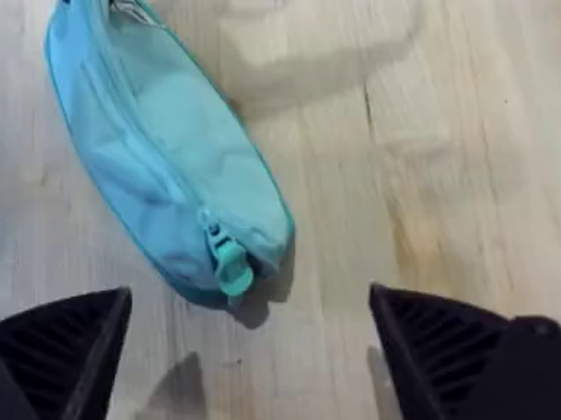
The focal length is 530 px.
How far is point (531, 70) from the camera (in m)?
0.331
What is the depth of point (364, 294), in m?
0.304
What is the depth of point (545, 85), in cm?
32.7
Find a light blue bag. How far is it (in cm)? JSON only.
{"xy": [173, 162], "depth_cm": 24.6}
